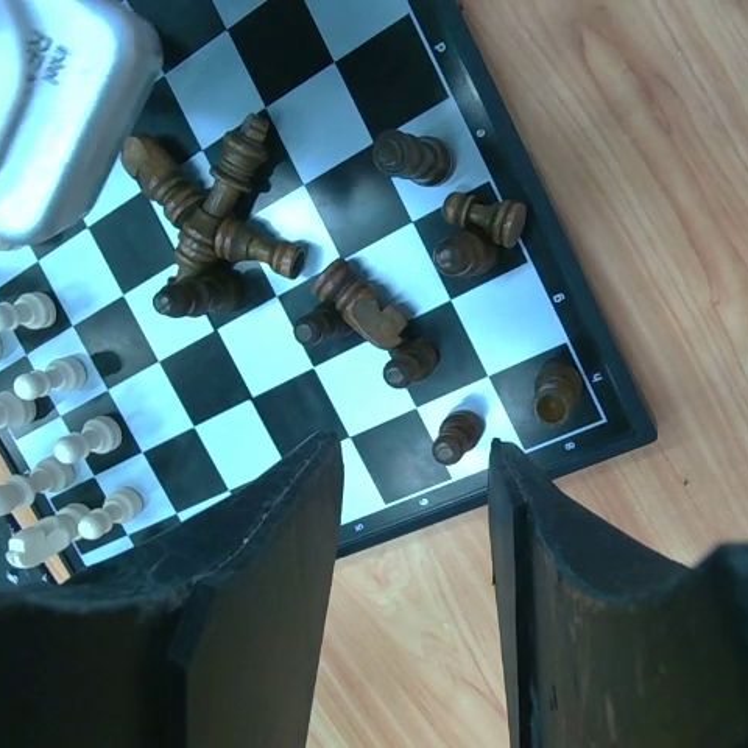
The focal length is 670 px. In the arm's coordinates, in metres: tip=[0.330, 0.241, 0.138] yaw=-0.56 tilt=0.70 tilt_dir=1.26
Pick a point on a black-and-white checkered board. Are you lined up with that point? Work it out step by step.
Black-and-white checkered board: at (218, 393)
Going straight down, the gripper lands at: (486, 363)
Gap right in the picture ≈ -0.115 m
Gap up in the picture ≈ -0.016 m
Picture right, in the arm's axes = (cos(yaw), sin(yaw)) = (cos(-0.56), sin(-0.56)) = (0.847, -0.531)
Picture up, in the arm's axes = (-sin(yaw), cos(yaw)) = (0.531, 0.847)
Move = gap right * picture right + gap up * picture up = -0.115 * (0.847, -0.531) + (-0.016) * (0.531, 0.847) = (-0.106, 0.048) m
New position = tip + move = (0.330, 0.241) + (-0.106, 0.048) = (0.224, 0.289) m
Distance to move = sqrt((-0.106)^2 + 0.048^2) = 0.116 m
Lined up (within 0.02 m)? 0.116 >= 0.02, so no
